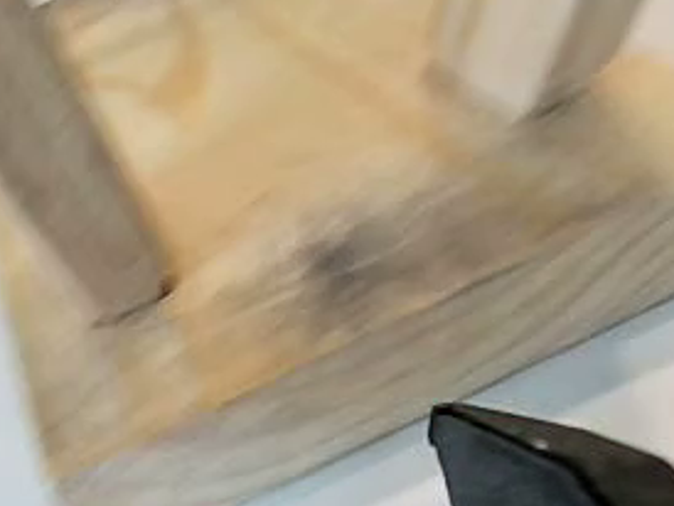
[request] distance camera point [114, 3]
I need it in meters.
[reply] About 0.26m.
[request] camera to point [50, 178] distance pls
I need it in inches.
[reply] About 4in.
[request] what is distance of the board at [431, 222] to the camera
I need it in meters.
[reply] About 0.14m.
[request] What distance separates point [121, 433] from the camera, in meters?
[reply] About 0.11m.
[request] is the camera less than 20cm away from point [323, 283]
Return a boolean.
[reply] True
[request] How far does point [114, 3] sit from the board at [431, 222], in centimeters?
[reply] About 17cm.
